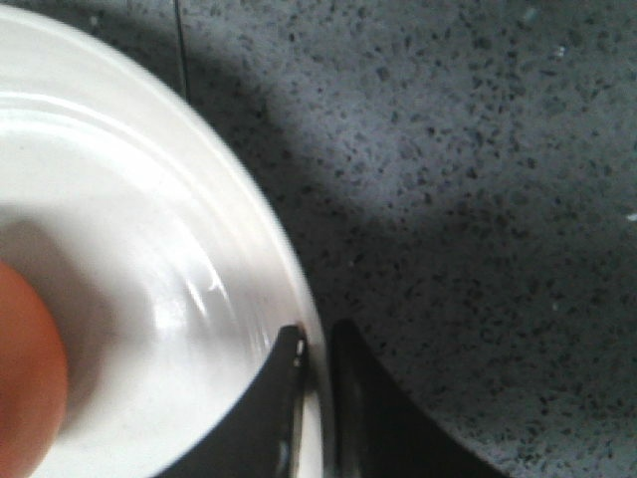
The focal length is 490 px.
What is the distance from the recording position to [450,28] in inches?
4.80

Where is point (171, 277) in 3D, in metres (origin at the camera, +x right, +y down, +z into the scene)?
(-0.040, 0.014, 0.136)

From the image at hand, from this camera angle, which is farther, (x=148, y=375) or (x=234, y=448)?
(x=148, y=375)

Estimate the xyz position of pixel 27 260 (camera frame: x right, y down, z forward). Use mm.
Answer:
(-82, 9, 140)

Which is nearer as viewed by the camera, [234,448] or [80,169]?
[234,448]

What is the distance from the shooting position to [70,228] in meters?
0.137

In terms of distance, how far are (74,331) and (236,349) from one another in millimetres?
48

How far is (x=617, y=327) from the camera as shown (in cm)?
12.6

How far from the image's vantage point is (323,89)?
128 mm

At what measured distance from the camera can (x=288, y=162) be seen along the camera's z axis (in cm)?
13.2

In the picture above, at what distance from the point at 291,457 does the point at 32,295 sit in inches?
4.02

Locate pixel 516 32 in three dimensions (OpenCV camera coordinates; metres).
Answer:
(0.049, -0.047, 0.120)

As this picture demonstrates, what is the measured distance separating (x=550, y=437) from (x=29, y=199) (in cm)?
15.6

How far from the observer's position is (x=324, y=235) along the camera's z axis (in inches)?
5.23

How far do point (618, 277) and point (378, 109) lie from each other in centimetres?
7.4

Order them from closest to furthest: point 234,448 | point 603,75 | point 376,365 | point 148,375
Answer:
point 234,448 < point 376,365 < point 603,75 < point 148,375

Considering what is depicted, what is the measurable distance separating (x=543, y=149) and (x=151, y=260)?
107mm

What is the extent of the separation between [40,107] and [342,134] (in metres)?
0.081

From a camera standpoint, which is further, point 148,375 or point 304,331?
point 148,375

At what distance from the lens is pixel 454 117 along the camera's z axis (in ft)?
0.408

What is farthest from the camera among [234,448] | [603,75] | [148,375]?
[148,375]

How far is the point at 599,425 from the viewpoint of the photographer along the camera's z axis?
130mm

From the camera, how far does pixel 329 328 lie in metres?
0.136
